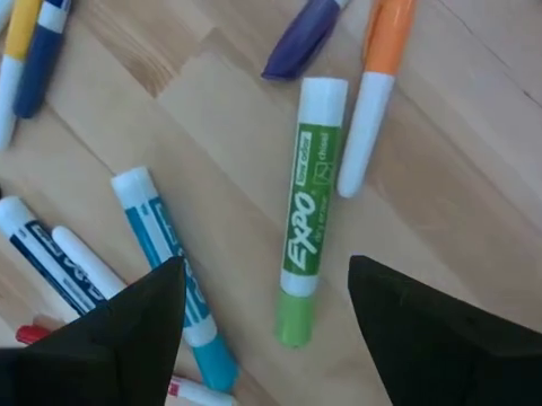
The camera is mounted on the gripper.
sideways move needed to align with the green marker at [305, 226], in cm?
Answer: 1.9 centimetres to the right
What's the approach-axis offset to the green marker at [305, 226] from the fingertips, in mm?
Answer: 43 millimetres
